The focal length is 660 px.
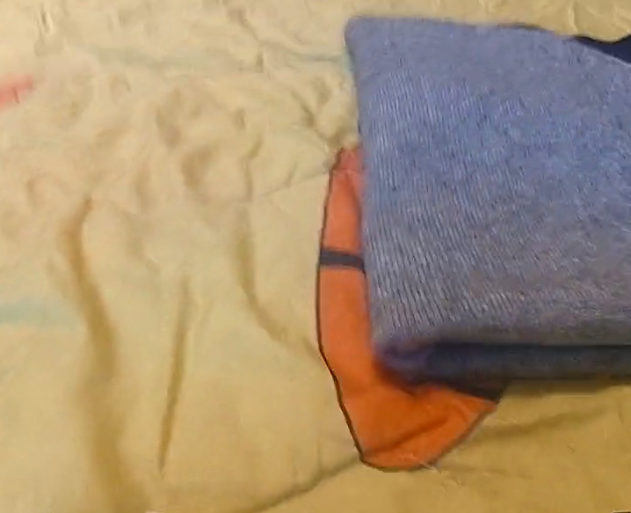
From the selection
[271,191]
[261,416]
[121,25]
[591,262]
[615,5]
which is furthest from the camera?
[615,5]

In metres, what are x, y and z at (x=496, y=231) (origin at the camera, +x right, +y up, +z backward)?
(0.060, 0.009, -0.216)

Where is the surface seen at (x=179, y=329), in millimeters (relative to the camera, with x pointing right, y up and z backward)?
(-42, -21, -198)

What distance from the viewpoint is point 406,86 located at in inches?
10.45

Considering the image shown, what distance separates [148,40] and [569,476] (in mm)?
367

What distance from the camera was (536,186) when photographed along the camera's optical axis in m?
0.234

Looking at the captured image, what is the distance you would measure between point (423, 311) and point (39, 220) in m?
0.152

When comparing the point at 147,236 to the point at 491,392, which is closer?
the point at 491,392

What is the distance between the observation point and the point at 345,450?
0.165m

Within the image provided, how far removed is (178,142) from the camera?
0.294 metres

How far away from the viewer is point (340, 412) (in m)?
0.175

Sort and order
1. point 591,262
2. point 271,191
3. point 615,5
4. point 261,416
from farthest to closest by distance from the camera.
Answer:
1. point 615,5
2. point 271,191
3. point 591,262
4. point 261,416

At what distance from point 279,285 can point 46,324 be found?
77 mm

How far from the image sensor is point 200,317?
202mm

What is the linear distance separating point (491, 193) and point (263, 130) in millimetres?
124

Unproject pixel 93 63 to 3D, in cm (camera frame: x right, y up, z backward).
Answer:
(-13.5, 12.0, -37.4)

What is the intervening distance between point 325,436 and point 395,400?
0.024 meters

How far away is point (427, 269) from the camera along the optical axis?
19.7 centimetres

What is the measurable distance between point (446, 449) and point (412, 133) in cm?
12.6

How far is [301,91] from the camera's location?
350 mm

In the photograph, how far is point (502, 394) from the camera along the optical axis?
182 millimetres

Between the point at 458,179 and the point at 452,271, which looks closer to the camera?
the point at 452,271

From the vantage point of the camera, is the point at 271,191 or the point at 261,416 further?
the point at 271,191
